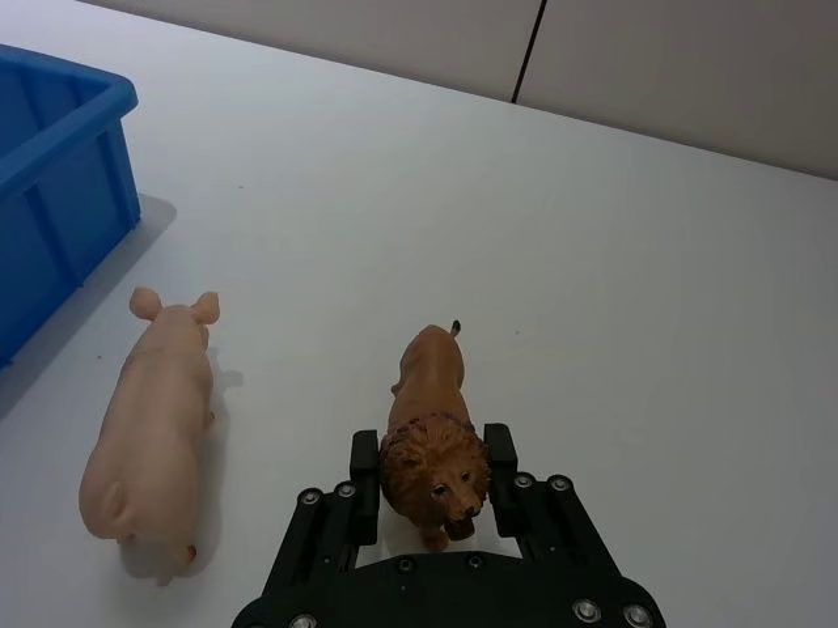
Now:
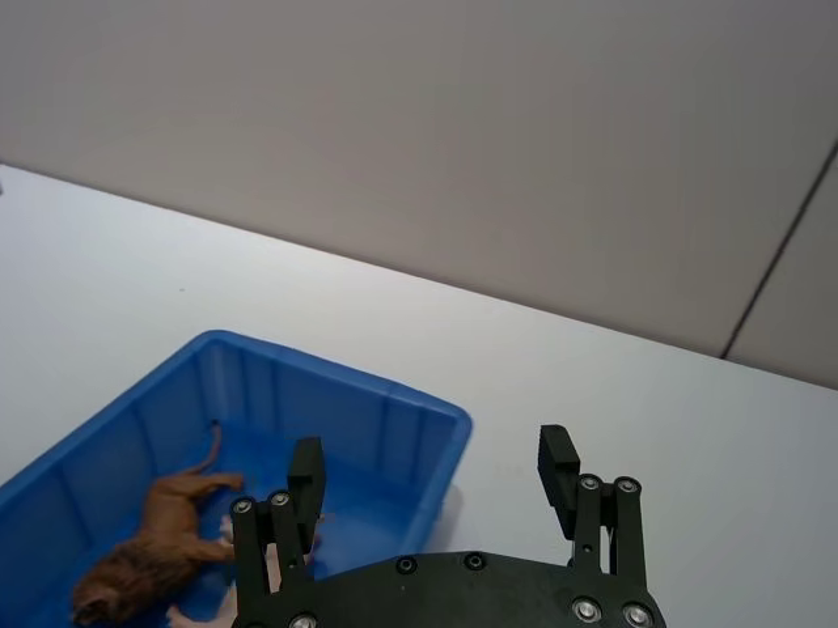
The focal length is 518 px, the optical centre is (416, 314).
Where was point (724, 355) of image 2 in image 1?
[514, 98]
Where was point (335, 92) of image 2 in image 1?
out of view
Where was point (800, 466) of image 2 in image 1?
[558, 181]
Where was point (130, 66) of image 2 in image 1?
out of view
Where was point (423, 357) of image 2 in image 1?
[160, 96]
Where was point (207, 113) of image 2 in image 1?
out of view
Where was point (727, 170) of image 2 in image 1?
out of view
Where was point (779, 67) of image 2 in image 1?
out of view
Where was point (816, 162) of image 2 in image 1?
out of view
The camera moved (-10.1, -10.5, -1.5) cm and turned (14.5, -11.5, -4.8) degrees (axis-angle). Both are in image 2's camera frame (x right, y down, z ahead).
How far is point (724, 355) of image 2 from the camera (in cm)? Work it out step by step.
Same point in image 1: (514, 98)
Lens distortion: small
Corrected for the turn = (514, 98) rotated by (-14.5, 11.5, 4.8) degrees = (630, 245)
Parallax in y = 245 - 355 = -110 px
Pixels from centre = 245 - 314 = -69 px
Depth = (focal length * move down - pixels from centre * move ahead) / parallax = (518 * (-10.5) - (-69) * (-1.5)) / (-110) = (-5439 - 103.5) / (-110) = -5542.5 / (-110) = 50.4 cm
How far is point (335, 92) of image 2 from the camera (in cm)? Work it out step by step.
Same point in image 1: out of view, so can't triangulate
Depth ≈ 50.2 cm
